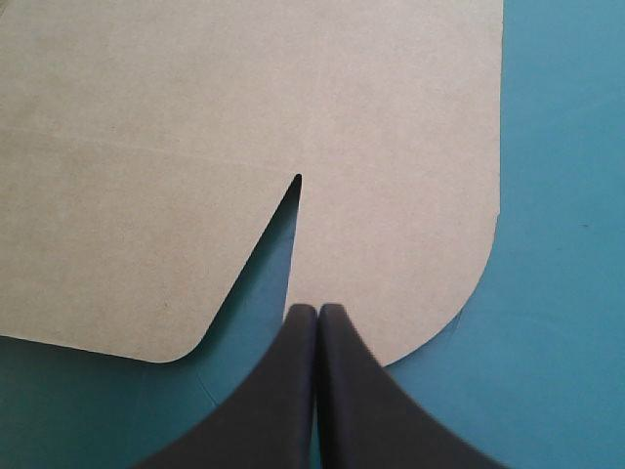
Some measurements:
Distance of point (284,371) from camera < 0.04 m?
No
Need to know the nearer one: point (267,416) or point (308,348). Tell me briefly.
It's point (267,416).
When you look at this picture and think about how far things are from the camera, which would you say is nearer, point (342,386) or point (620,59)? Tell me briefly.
Closer: point (342,386)
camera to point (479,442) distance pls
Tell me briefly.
0.158 m.
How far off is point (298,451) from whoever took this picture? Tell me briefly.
Roughly 0.062 m.
